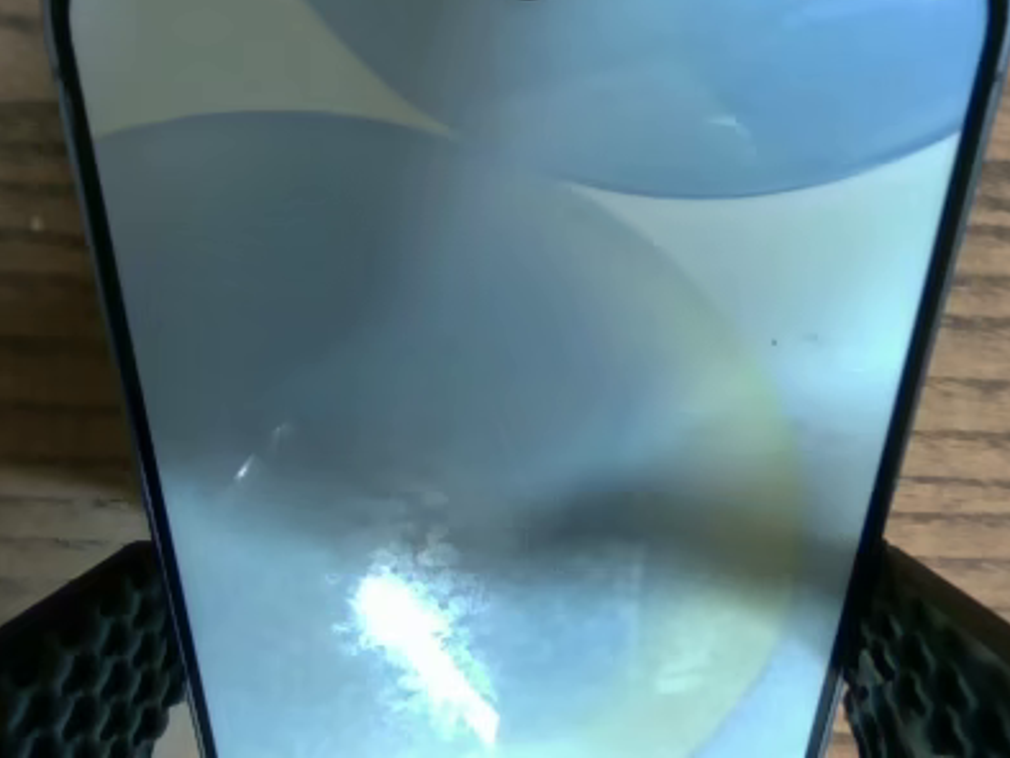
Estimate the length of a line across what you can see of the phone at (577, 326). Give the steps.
Physical span ≈ 7.3 cm
Opposite edges: (111, 326), (934, 326)
Apparent span = 934 - 111 = 823 px
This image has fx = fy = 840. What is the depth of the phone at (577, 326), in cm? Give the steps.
Depth = focal length · physical span / apparent span = 840 · 7.3 / 823 = 7.5 cm
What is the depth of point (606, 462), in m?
0.079
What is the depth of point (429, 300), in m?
0.072
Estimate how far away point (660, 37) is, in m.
0.063
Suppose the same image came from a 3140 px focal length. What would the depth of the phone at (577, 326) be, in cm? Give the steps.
Depth = focal length · physical span / apparent span = 3140 · 7.3 / 823 = 27.9 cm
